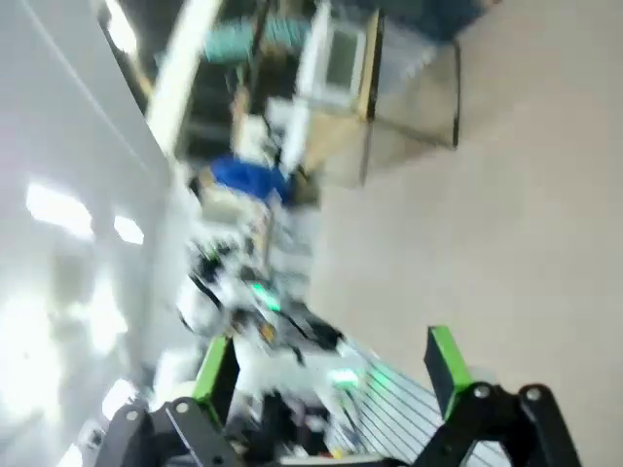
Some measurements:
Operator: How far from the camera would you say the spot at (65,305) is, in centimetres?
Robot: 257.1 centimetres.
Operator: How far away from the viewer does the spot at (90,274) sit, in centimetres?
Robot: 308.6 centimetres.
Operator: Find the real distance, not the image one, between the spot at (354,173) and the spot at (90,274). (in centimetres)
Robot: 324.9 centimetres.
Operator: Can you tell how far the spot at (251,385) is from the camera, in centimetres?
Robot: 96.0 centimetres.
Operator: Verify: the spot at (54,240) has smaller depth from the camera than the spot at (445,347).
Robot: No.
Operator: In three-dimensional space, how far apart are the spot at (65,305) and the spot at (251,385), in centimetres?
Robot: 260.2 centimetres.
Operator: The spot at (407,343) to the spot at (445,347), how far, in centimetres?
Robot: 48.2 centimetres.
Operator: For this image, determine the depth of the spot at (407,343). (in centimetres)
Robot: 56.5 centimetres.
